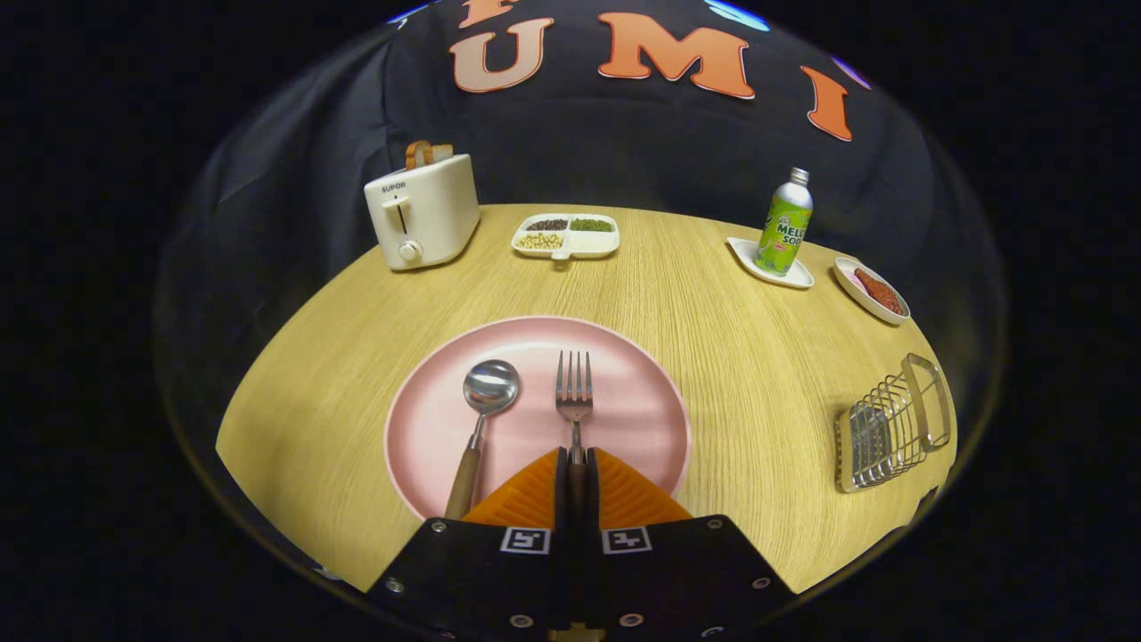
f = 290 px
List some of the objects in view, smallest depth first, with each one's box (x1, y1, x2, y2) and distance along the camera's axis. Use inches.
1. pink plate: [385, 317, 691, 520], 7.9 in
2. spoon with wooden handle: [444, 359, 520, 520], 8.2 in
3. green soda bottle: [754, 168, 813, 276], 12.0 in
4. white toaster: [364, 154, 480, 271], 12.6 in
5. white divided dish: [726, 237, 815, 289], 14.6 in
6. white divided dish: [512, 213, 620, 260], 16.0 in

